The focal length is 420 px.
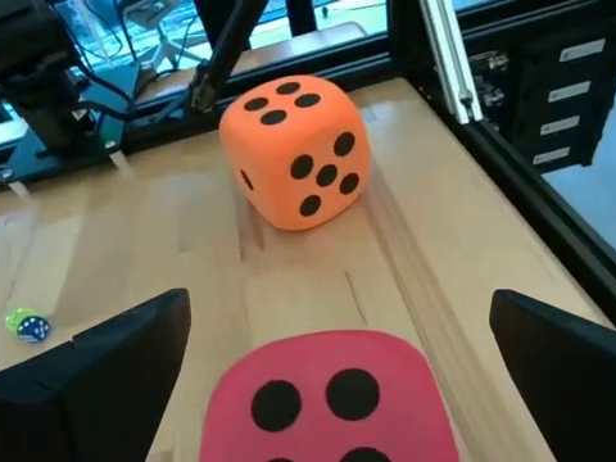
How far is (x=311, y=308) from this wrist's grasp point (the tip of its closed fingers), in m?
0.15

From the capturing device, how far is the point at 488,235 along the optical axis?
0.885ft

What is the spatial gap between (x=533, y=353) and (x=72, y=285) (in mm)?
309

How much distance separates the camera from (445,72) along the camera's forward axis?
1.169 feet

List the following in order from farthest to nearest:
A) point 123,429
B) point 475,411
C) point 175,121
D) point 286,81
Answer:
point 175,121, point 286,81, point 475,411, point 123,429

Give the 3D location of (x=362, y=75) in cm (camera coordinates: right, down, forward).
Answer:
(5.5, -15.8, 42.4)

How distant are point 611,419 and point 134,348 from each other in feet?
0.28

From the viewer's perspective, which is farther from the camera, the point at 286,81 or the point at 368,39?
the point at 368,39

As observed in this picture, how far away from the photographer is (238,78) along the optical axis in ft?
1.44

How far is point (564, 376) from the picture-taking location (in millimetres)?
82

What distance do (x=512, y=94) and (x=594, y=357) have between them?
1.444ft

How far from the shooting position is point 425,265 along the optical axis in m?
0.26

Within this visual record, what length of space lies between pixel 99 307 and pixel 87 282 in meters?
0.03

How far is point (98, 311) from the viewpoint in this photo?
0.28 meters

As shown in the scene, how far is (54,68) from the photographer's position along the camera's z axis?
1.125 ft

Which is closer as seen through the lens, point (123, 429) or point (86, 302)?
point (123, 429)

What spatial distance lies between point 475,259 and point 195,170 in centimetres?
25.1

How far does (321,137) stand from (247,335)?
0.13 m

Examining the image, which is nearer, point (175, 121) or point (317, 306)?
point (317, 306)

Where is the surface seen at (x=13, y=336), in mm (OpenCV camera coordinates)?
(-203, 73, 278)

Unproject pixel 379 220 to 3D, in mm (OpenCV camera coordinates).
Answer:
(50, -8, 297)

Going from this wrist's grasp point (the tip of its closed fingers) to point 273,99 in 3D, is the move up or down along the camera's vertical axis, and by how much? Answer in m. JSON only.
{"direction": "up", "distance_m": 0.107}

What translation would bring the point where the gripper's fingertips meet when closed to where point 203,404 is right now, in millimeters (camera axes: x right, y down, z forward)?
(-64, 73, 111)

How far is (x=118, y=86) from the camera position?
45.3 centimetres

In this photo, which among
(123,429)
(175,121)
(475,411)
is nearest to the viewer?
(123,429)

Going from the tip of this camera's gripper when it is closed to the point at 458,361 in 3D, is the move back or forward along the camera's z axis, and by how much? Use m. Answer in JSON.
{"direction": "forward", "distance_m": 0.105}

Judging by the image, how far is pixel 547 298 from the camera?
232 millimetres
